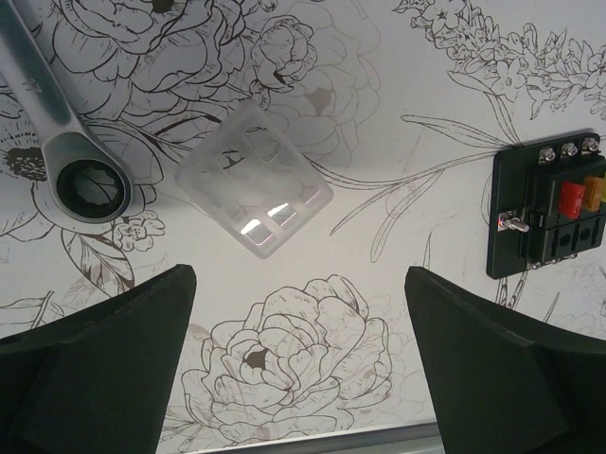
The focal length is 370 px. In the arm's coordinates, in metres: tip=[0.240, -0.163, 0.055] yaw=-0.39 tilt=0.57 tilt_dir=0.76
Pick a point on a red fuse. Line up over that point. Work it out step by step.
Red fuse: at (571, 193)
Going straight down, the gripper lands at: (267, 228)
Gap right in the picture ≈ 0.167 m
Gap up in the picture ≈ 0.016 m
Picture right, in the arm's axes = (cos(yaw), sin(yaw)) = (cos(-0.39), sin(-0.39)) = (0.925, -0.380)
Picture up, in the arm's axes = (-sin(yaw), cos(yaw)) = (0.380, 0.925)
Move = gap right × picture right + gap up × picture up = 0.167 × (0.925, -0.380) + 0.016 × (0.380, 0.925) = (0.161, -0.049) m
Goal = tip + move = (0.240, -0.163) + (0.161, -0.049) = (0.401, -0.212) m
Distance to move = √(0.161² + (-0.049)²) = 0.168 m
Lined up before moving (within 0.02 m)? 0.168 ≥ 0.02, so no
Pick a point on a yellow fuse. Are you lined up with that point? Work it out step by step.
Yellow fuse: at (590, 202)
Going straight down, the gripper lands at: (267, 228)
Gap right in the picture ≈ 0.180 m
Gap up in the picture ≈ 0.009 m
Picture right, in the arm's axes = (cos(yaw), sin(yaw)) = (cos(-0.39), sin(-0.39)) = (0.925, -0.380)
Picture up, in the arm's axes = (-sin(yaw), cos(yaw)) = (0.380, 0.925)
Move = gap right × picture right + gap up × picture up = 0.180 × (0.925, -0.380) + 0.009 × (0.380, 0.925) = (0.170, -0.060) m
Goal = tip + move = (0.240, -0.163) + (0.170, -0.060) = (0.410, -0.223) m
Distance to move = √(0.170² + (-0.060)²) = 0.180 m
Lined up (within 0.02 m)? 0.180 ≥ 0.02, so no
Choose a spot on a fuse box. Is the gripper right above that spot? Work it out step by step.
Fuse box: at (547, 199)
Going straight down, the gripper lands at: (267, 228)
Gap right in the picture ≈ 0.160 m
Gap up in the picture ≈ 0.010 m
Picture right, in the arm's axes = (cos(yaw), sin(yaw)) = (cos(-0.39), sin(-0.39)) = (0.925, -0.380)
Picture up, in the arm's axes = (-sin(yaw), cos(yaw)) = (0.380, 0.925)
Move = gap right × picture right + gap up × picture up = 0.160 × (0.925, -0.380) + 0.010 × (0.380, 0.925) = (0.152, -0.052) m
Goal = tip + move = (0.240, -0.163) + (0.152, -0.052) = (0.392, -0.215) m
Distance to move = √(0.152² + (-0.052)²) = 0.161 m
Lined up (within 0.02 m)? 0.161 ≥ 0.02, so no
